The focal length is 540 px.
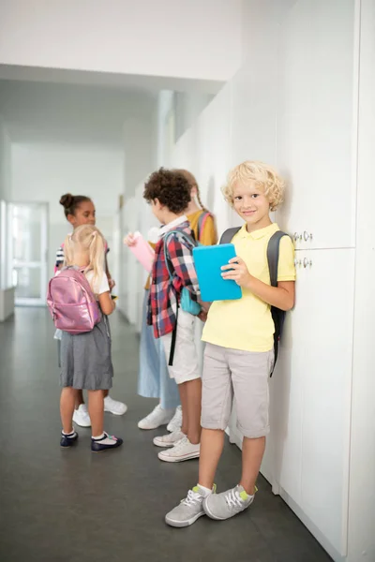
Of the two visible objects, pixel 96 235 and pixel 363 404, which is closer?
pixel 363 404

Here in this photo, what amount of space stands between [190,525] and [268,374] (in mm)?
656

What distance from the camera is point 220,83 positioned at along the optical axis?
11.1 ft

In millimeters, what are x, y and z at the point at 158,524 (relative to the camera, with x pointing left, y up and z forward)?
(111, -943, 2096)

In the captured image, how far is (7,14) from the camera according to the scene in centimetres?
306

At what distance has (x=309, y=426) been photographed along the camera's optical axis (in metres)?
1.97

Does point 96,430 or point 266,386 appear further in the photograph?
point 96,430

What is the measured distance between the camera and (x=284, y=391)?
2225 mm

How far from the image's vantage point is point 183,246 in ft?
8.48

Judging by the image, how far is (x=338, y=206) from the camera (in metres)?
1.76

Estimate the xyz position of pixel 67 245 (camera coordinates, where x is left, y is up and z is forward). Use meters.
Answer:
(0.64, 0.19, 2.89)

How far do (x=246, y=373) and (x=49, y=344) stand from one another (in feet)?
16.6

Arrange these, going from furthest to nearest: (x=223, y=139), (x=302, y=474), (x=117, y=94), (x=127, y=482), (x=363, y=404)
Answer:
1. (x=117, y=94)
2. (x=223, y=139)
3. (x=127, y=482)
4. (x=302, y=474)
5. (x=363, y=404)

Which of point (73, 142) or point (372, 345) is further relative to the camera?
point (73, 142)

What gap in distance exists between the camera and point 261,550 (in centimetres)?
192

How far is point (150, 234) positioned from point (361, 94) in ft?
5.06

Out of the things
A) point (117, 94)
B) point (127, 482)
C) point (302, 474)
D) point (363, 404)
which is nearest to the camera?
point (363, 404)

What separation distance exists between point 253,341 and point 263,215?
51 centimetres

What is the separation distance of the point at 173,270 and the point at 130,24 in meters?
1.59

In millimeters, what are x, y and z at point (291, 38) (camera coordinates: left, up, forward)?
(-416, 973, 2170)

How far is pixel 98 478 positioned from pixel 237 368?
95cm

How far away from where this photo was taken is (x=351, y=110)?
5.50 feet

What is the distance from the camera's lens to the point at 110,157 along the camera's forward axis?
12.7 meters
